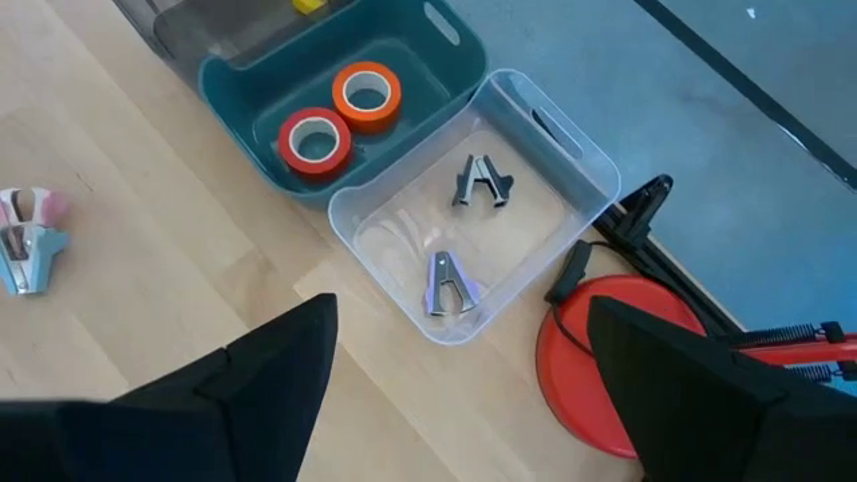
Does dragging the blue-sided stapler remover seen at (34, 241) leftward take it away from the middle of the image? Yes.
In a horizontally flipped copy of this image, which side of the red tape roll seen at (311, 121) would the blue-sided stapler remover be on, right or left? Right.
